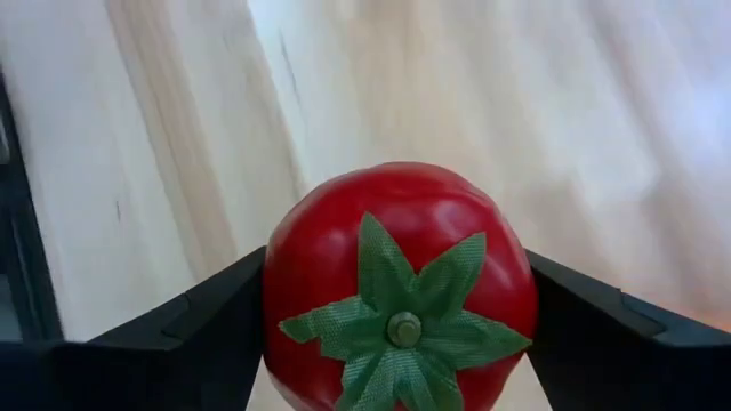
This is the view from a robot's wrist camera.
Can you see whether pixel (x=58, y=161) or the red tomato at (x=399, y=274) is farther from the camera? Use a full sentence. Of pixel (x=58, y=161) and the red tomato at (x=399, y=274), the more remote from the camera is pixel (x=58, y=161).
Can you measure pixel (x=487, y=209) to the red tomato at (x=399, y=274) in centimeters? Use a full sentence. The straight-line distance between pixel (x=487, y=209) and the red tomato at (x=399, y=274) is 2.5 cm.
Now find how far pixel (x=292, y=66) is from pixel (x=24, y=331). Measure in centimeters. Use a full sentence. The vector from pixel (x=24, y=331) to pixel (x=292, y=66) has a length of 19.3 cm.
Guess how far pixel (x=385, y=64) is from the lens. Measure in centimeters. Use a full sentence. Pixel (x=385, y=64) lies at roughly 20.4 cm from the camera.
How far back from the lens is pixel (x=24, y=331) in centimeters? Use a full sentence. Pixel (x=24, y=331) is at a depth of 18.6 cm.
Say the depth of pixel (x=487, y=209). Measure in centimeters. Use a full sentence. By my estimate, pixel (x=487, y=209) is 8.0 cm from the camera.
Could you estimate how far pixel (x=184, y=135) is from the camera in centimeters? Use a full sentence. Along the camera's viewing axis, pixel (x=184, y=135) is 20.1 cm out.
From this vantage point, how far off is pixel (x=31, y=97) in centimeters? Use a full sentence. Pixel (x=31, y=97) is at a depth of 20.5 cm.
